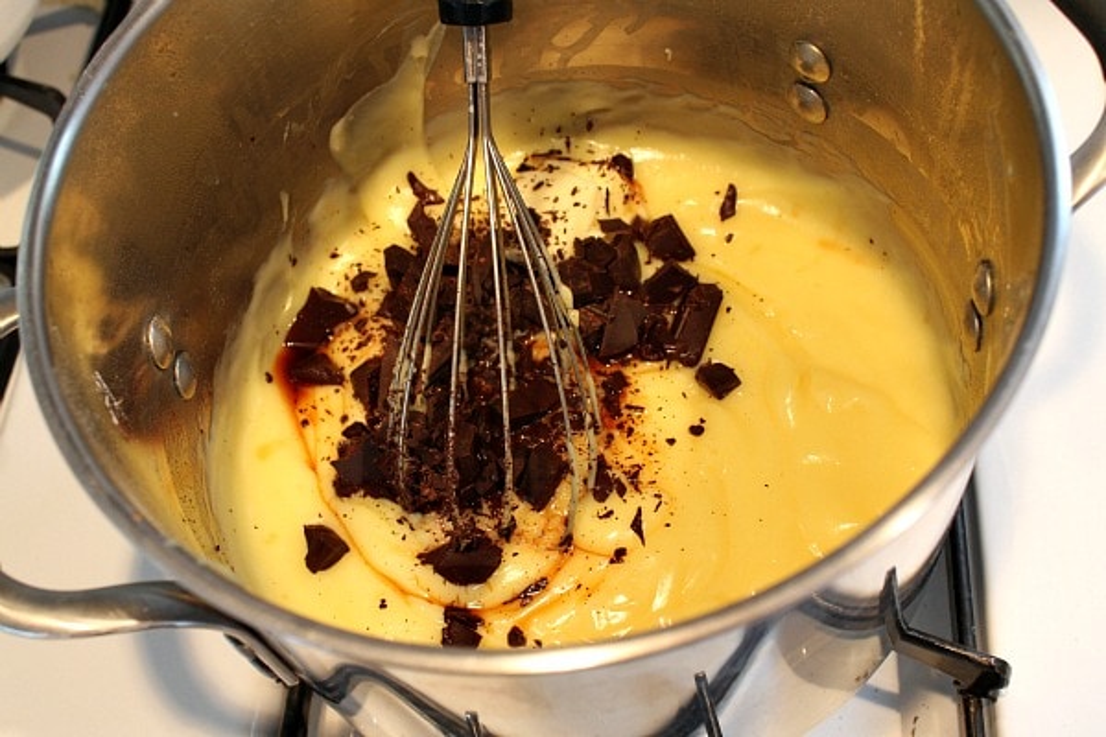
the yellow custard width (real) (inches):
9
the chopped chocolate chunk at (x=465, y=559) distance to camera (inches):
18
